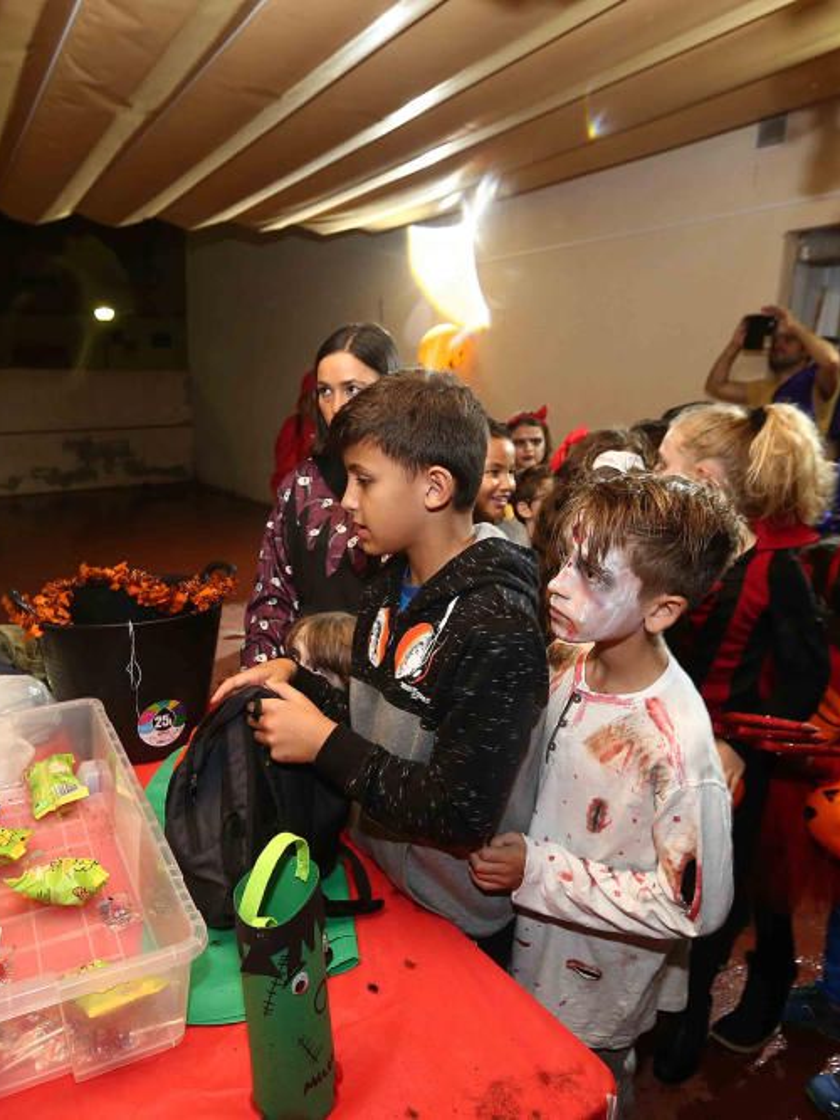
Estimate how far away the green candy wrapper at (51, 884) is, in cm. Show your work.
Edge pixels: (5, 881), (107, 881)
Real span ~ 15.9 cm
Span in the image = 107 - 5 = 102 px
Focal length ~ 750 px
Distance from the camera = focal length * real span / span in the image = 750 * 15.9 / 102 = 116.9 cm
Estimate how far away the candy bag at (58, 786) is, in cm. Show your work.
Edge pixels: (30, 812), (86, 785)
Real span ~ 12.1 cm
Span in the image = sqrt((86 - 30)**2 + (812 - 785)**2) = 62 px
Distance from the camera = focal length * real span / span in the image = 750 * 12.1 / 62 = 146.4 cm
